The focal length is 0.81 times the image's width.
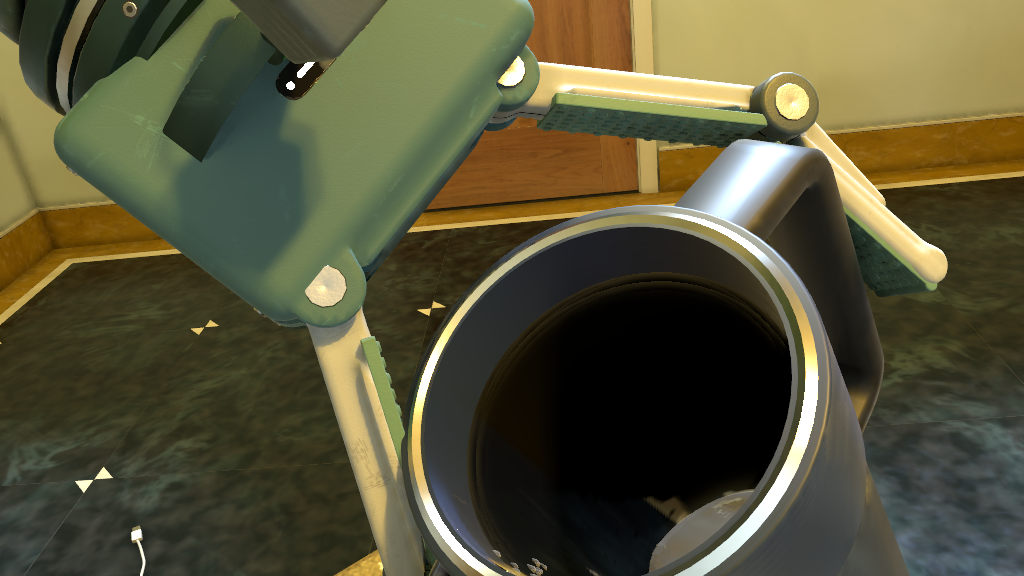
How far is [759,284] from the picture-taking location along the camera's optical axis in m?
0.19

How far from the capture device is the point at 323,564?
51.39 inches

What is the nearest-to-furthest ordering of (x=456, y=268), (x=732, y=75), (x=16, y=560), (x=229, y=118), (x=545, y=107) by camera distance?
(x=229, y=118) < (x=545, y=107) < (x=16, y=560) < (x=456, y=268) < (x=732, y=75)

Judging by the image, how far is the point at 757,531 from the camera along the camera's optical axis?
156mm

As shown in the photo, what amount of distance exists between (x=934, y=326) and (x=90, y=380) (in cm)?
183.9

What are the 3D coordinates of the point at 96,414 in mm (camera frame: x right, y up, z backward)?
(-881, -268, -1774)

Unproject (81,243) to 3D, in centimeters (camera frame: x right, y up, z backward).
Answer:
(-138.1, 14.3, -268.6)

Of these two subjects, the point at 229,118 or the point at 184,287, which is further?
the point at 184,287

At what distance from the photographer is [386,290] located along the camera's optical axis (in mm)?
2150

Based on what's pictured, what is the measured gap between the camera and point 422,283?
7.097ft

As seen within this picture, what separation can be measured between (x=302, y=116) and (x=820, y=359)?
0.434 ft

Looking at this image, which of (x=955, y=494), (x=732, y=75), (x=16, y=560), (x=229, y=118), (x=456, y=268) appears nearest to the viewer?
(x=229, y=118)

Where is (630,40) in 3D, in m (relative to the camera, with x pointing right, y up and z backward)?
(0.334, 0.697, -2.359)

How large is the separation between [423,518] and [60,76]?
0.459 feet

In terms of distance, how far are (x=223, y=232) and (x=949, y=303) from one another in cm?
187.4

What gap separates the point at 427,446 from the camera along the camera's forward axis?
203mm

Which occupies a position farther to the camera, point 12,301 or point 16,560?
point 12,301

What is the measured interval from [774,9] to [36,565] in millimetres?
2147

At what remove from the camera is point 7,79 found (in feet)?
8.09

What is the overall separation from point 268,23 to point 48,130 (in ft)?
9.09

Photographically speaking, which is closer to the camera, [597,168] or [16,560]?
[16,560]

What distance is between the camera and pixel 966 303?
1.77m

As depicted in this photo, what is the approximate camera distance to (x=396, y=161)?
210 mm
